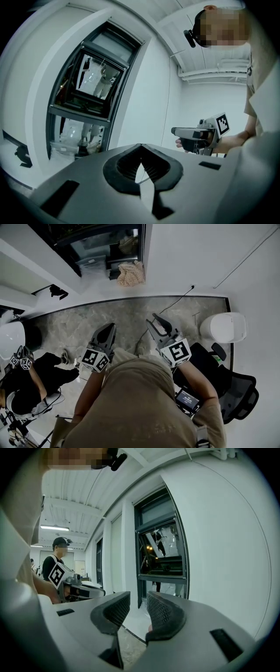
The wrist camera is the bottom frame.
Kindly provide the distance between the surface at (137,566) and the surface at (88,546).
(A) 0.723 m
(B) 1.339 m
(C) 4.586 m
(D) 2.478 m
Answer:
(C) 4.586 m
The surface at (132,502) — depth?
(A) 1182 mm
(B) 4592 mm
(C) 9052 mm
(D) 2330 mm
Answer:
(A) 1182 mm
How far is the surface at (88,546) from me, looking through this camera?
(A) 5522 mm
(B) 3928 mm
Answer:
(B) 3928 mm
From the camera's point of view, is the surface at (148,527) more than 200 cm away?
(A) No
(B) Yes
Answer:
(A) No
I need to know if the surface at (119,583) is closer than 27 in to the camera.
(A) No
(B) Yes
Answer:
(A) No
